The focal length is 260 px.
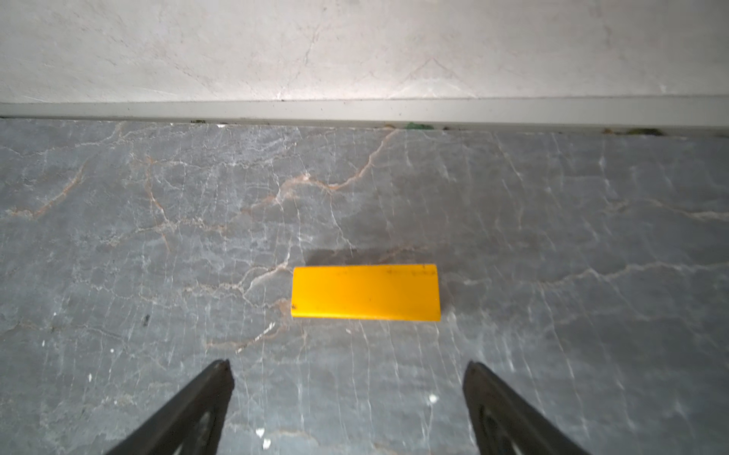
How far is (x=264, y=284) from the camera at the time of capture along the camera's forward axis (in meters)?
0.186

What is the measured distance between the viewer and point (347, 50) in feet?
0.598

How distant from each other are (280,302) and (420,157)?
13.7cm

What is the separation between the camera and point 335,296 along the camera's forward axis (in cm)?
15.4

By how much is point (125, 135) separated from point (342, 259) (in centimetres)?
28.3

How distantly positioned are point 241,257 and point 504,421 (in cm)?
18.1

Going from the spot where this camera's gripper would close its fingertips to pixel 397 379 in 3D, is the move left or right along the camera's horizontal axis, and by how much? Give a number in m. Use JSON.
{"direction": "right", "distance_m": 0.026}

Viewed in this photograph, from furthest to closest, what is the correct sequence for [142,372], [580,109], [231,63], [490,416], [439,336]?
1. [231,63]
2. [142,372]
3. [580,109]
4. [439,336]
5. [490,416]

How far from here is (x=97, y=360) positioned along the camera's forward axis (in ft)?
0.681

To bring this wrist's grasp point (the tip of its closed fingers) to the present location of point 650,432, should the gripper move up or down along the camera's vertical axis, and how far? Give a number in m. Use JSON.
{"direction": "down", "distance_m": 0.037}

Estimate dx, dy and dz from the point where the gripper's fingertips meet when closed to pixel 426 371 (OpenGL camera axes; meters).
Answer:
(0.042, -0.025, -0.049)

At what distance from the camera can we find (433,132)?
182mm

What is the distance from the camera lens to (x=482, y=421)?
8.6cm

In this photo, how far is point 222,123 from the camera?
24.6 centimetres

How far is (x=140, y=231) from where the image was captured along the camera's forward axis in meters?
0.233

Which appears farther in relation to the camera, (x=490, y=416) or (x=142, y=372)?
(x=142, y=372)

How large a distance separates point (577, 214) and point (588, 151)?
3.8 cm

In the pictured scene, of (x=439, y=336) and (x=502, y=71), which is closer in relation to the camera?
(x=439, y=336)

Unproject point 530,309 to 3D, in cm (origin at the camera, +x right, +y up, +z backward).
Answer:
(9.9, -4.2, -14.0)

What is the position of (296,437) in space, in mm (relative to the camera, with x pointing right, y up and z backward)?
(-33, -118, -153)

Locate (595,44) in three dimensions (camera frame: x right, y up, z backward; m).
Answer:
(0.137, 0.096, -0.143)

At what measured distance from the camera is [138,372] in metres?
0.195

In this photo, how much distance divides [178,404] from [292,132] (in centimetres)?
19.2

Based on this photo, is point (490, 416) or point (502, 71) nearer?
point (490, 416)

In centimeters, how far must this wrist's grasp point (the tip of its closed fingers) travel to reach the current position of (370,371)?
6.5

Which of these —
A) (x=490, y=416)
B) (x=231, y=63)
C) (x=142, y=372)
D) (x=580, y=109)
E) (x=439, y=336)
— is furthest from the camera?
(x=231, y=63)

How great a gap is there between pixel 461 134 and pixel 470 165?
0.023 metres
